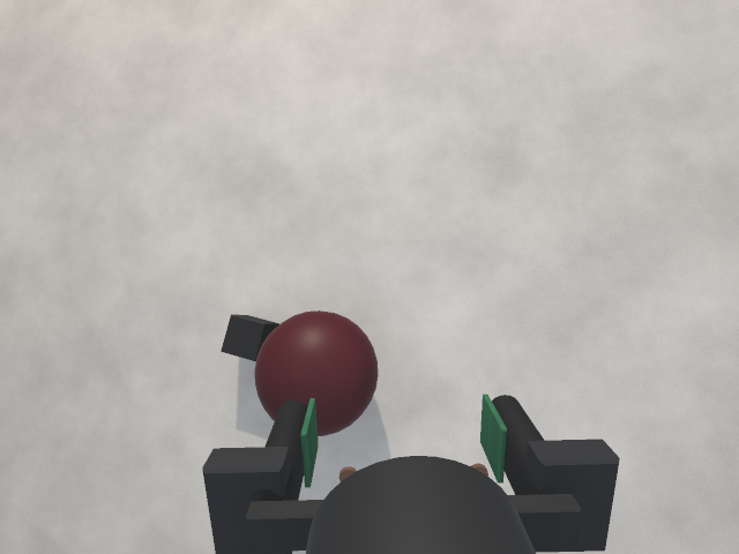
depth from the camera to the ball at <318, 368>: 7.1 inches.
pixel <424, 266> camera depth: 9.6 inches.
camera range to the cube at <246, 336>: 9.1 inches.
